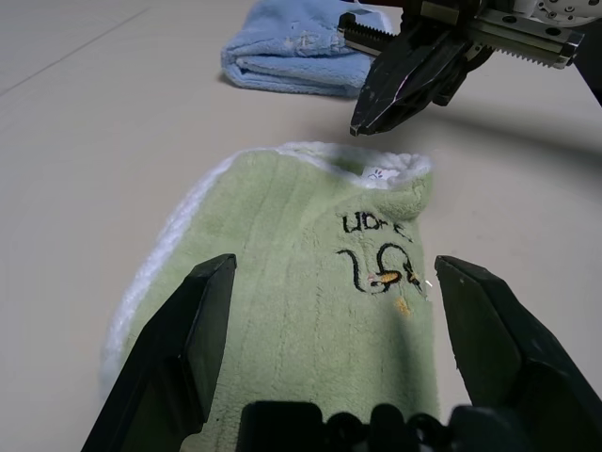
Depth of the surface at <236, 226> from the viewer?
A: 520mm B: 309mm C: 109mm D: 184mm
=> D
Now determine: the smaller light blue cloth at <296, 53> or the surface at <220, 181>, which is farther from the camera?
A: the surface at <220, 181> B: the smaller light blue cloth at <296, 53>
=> B
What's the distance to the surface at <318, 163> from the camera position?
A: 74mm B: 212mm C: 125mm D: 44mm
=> B
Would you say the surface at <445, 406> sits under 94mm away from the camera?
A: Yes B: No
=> B
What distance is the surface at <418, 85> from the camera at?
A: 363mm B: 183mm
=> B
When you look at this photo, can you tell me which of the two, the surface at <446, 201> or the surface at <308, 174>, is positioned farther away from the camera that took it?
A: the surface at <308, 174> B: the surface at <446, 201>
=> B
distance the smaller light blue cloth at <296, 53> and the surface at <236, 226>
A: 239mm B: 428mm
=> A
